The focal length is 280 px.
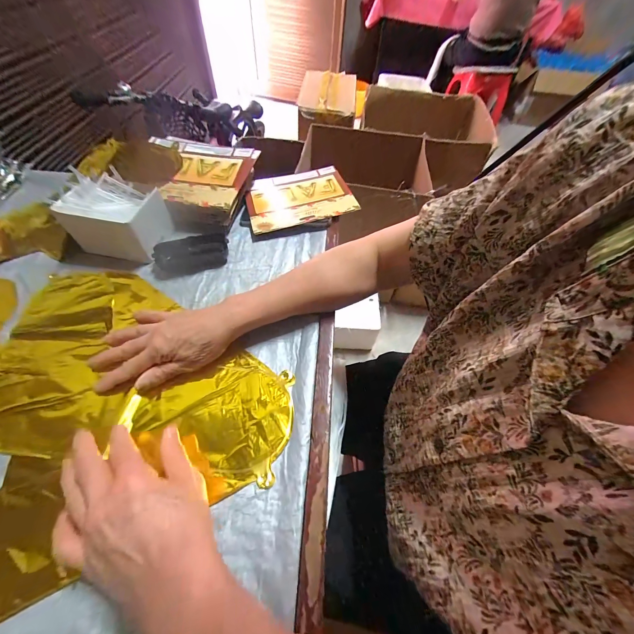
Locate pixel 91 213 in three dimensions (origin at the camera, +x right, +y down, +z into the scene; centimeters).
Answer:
(-31.5, -14.5, 39.3)

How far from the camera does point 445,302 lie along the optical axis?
1.105 feet

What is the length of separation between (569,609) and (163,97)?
132.5cm

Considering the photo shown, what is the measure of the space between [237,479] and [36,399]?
26.0cm

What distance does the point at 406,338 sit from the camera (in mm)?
1232

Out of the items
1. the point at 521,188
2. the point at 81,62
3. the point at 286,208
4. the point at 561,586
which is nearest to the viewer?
the point at 561,586

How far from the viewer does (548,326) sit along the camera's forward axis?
0.598ft

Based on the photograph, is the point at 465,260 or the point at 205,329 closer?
the point at 465,260

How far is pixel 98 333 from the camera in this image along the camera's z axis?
14.81 inches

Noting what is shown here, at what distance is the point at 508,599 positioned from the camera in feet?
0.613

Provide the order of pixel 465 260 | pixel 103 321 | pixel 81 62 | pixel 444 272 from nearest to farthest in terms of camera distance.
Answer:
pixel 465 260 → pixel 444 272 → pixel 103 321 → pixel 81 62

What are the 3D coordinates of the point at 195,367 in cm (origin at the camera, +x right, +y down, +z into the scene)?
(-14.9, 6.2, 34.6)

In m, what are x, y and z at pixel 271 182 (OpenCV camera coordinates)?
(-0.091, -0.269, 0.563)

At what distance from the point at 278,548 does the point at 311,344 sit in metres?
0.211

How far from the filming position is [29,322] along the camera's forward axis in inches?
14.85

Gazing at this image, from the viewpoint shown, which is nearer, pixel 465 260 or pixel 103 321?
pixel 465 260

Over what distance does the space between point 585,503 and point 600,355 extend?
0.269 ft

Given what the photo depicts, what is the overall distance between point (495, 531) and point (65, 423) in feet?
1.402

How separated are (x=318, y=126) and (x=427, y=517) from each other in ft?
4.039

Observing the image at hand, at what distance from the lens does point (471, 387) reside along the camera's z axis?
24.5 centimetres

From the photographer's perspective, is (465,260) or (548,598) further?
(465,260)

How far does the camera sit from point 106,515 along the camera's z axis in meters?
0.208

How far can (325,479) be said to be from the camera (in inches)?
11.11
